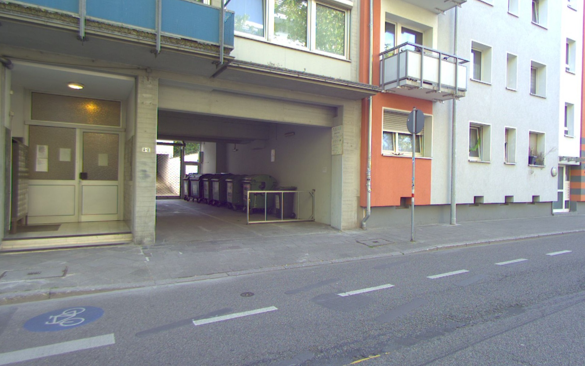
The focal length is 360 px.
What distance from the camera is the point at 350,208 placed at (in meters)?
10.2

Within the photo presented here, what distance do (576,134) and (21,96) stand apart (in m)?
20.9

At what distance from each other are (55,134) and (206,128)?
5.25 metres

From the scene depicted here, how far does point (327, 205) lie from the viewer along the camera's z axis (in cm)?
1091

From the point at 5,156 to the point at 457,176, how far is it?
12.3m

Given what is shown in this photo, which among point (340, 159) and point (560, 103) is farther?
point (560, 103)

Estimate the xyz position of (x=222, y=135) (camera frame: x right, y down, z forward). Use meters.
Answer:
(-2.79, -1.83, 14.54)

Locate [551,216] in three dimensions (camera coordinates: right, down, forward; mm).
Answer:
(10290, 1267, 14048)

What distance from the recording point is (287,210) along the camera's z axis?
40.4ft

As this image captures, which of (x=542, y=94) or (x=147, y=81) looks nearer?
(x=147, y=81)

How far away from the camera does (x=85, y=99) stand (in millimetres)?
9172

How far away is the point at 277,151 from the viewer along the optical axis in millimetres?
13844

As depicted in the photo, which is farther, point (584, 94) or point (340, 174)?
point (584, 94)

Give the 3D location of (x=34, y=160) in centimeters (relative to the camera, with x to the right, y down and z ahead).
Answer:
(-611, -51, 872)

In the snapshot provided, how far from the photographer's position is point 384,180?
10565mm

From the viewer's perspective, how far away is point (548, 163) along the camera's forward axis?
15.2 metres

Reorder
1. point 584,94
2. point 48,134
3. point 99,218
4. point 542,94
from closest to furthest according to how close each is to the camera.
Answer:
1. point 48,134
2. point 99,218
3. point 542,94
4. point 584,94

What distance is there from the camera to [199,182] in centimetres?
1824

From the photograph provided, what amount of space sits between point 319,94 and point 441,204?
5874mm

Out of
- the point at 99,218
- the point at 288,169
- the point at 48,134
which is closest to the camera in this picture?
the point at 48,134

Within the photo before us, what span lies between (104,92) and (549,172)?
16872mm

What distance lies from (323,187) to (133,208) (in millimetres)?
5509

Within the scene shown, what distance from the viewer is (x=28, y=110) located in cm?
865
